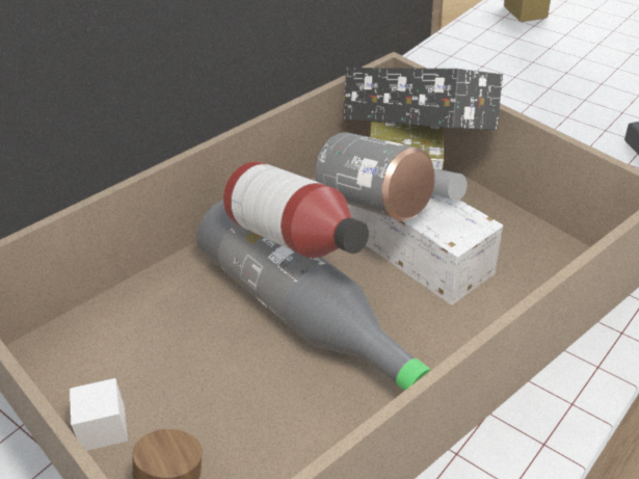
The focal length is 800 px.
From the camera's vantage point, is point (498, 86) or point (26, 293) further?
point (498, 86)

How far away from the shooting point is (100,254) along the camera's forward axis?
0.845m

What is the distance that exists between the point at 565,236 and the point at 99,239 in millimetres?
522

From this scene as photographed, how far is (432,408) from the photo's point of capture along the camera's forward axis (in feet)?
2.102

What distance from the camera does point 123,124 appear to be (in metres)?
1.276

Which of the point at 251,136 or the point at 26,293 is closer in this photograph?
the point at 26,293

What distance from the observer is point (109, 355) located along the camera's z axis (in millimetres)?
804

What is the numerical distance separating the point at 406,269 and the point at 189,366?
258mm

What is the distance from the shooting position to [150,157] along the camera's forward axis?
1.354 meters

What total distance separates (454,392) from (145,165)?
847 mm

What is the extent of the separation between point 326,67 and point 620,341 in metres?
1.014

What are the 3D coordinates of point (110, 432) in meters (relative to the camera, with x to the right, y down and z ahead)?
(-0.187, 0.173, 0.712)

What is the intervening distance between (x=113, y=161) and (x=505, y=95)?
0.625 m

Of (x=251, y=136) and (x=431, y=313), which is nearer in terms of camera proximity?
(x=431, y=313)

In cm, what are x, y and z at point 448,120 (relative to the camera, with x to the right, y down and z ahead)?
(13.6, -12.6, 83.8)

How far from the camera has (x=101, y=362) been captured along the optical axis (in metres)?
0.798

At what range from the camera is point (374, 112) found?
36.50 inches

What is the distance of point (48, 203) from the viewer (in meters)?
1.220

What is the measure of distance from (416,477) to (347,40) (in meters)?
1.168

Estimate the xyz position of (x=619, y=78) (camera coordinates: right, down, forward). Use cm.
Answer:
(44.8, -24.0, 118.6)

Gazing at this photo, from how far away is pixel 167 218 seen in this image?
88.6cm
